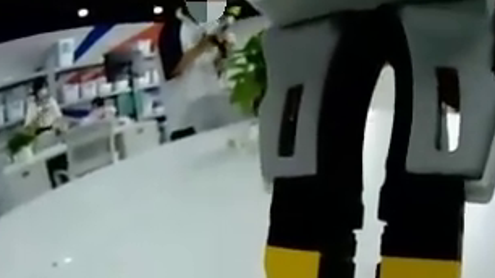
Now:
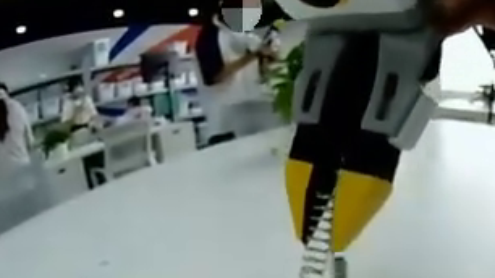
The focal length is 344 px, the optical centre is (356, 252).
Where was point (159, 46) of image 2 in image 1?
[123, 45]
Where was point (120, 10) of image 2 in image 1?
[85, 9]
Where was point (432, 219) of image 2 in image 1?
hidden
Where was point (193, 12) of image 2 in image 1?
[157, 9]
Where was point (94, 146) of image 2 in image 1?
[58, 148]
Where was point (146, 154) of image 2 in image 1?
[109, 154]
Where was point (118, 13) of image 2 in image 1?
[83, 12]
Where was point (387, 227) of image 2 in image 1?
hidden
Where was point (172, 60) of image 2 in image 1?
[136, 59]
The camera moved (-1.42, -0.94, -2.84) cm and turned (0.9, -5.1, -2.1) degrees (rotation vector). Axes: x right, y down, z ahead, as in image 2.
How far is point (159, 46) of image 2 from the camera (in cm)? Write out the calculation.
Same point in image 1: (123, 45)
Lens distortion: too large to triangulate
Depth by eye ~ 379.5 cm
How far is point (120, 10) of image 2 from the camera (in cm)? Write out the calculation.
Same point in image 1: (85, 9)
Lens distortion: too large to triangulate
Depth by eye ~ 300.7 cm
